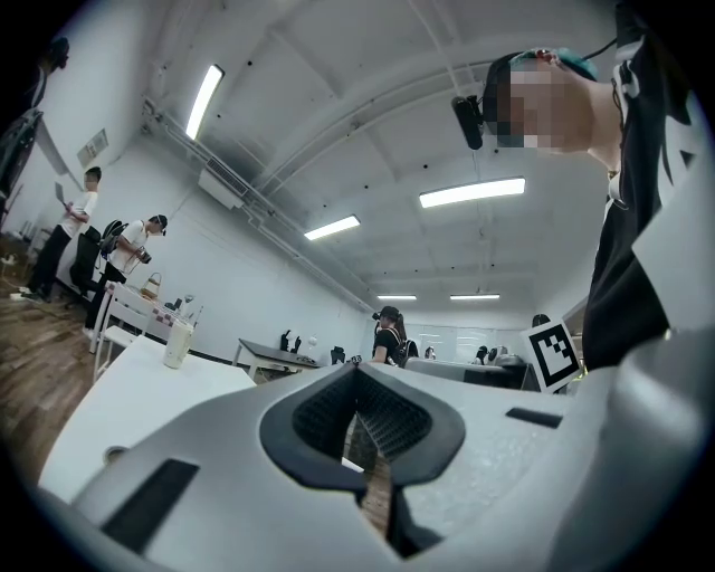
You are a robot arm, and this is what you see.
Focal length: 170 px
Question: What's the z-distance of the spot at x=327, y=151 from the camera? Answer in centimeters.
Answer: Roughly 205 centimeters

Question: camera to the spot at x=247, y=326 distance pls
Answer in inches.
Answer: Roughly 128 inches

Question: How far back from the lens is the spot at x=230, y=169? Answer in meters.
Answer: Roughly 2.01 meters

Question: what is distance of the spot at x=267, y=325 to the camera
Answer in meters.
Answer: Roughly 3.63 meters

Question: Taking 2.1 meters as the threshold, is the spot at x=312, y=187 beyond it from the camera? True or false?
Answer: True

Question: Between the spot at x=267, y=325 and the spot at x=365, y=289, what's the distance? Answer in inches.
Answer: Roughly 153 inches

